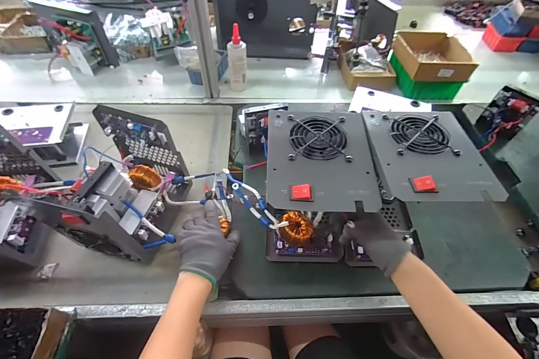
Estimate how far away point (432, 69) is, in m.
0.787
